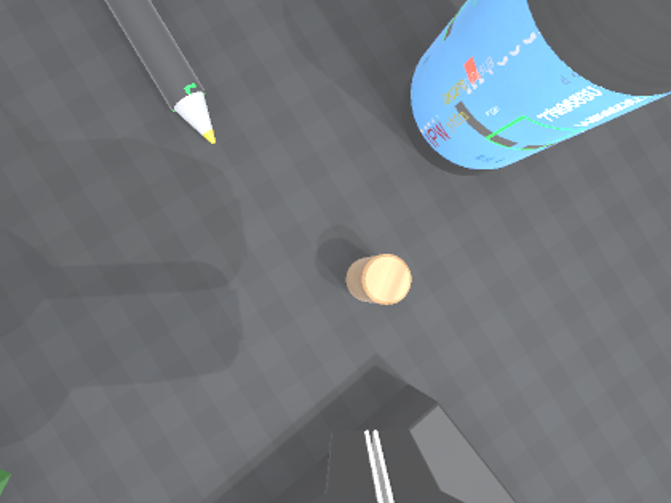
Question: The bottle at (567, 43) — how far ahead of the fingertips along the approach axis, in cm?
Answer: 3.7 centimetres.

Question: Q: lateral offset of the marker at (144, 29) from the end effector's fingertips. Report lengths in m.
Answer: Left 0.079 metres.

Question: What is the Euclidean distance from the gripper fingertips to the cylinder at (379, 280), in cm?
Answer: 9.8 centimetres.

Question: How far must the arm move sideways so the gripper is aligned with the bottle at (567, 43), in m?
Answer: Right 0.052 metres.

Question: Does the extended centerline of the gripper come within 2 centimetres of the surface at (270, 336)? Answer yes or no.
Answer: No.

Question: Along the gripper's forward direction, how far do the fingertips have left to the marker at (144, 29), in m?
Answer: 0.131 metres.

